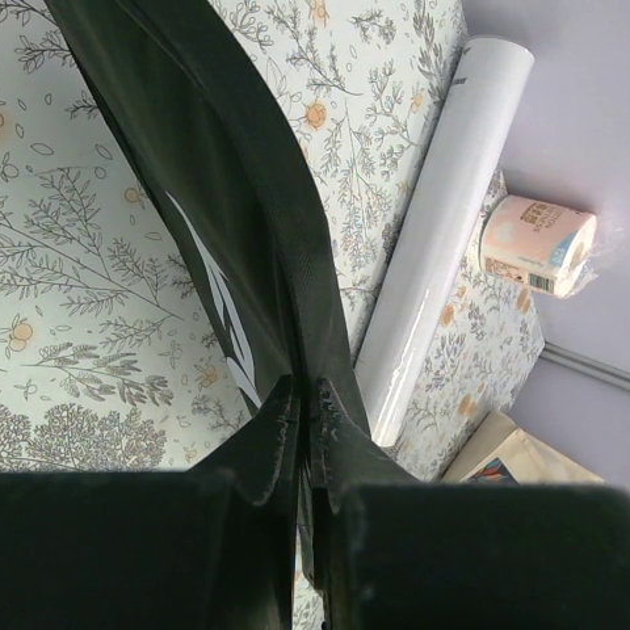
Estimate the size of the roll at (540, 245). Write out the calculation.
Physical size ~ 13.0 cm
Edges: (483, 231), (587, 258)
Size in pixels = sqrt((587 - 483)**2 + (258 - 231)**2) = 107 px
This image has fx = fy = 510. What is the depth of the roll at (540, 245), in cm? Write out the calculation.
Distance from the camera = focal length * physical size / size in pixels = 510 * 13.0 / 107 = 62.0 cm
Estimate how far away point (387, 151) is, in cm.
45.8
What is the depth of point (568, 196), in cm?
62.4
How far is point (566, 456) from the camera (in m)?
0.990
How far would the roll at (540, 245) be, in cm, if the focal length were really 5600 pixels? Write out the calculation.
Distance from the camera = focal length * physical size / size in pixels = 5600 * 13.0 / 107 = 680.4 cm
